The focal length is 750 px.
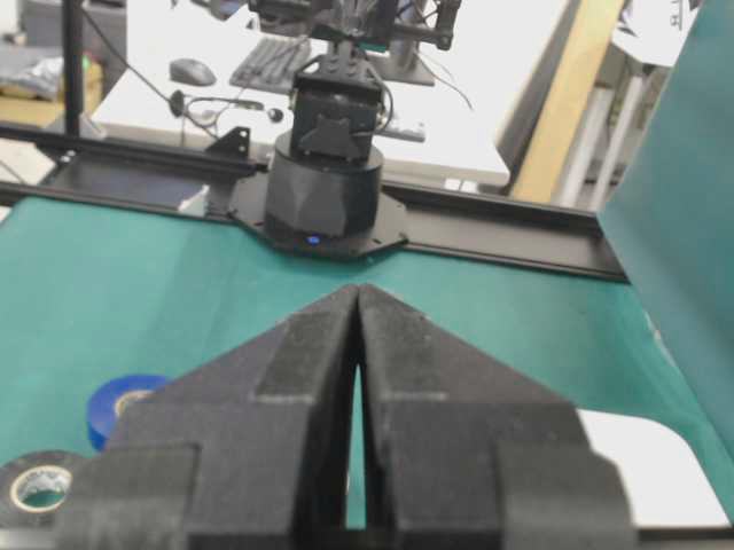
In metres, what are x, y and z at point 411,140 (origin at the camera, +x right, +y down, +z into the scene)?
(0.087, -0.267, 1.374)

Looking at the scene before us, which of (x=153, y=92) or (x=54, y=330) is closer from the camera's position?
(x=54, y=330)

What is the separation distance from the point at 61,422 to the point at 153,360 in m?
0.095

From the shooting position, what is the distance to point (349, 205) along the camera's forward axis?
2.605 ft

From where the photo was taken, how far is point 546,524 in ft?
0.255

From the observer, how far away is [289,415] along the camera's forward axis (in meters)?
0.088

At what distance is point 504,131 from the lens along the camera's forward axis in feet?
7.950

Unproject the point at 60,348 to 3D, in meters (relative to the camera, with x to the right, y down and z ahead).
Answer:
(-0.240, 0.051, 0.589)

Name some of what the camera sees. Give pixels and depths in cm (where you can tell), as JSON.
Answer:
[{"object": "black roll", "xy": [40, 487], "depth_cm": 46.1}, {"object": "blue roll", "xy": [120, 403]}]

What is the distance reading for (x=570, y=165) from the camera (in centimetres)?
253.7

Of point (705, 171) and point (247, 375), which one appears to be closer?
point (247, 375)

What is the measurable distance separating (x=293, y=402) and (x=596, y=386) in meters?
0.632

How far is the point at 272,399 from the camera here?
0.091 metres

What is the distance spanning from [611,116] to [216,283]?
84.39 inches

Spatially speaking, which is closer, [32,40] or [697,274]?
[697,274]

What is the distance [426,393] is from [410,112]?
145.0 cm

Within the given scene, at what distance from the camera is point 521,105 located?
2384 millimetres

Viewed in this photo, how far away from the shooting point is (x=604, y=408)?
0.650 metres
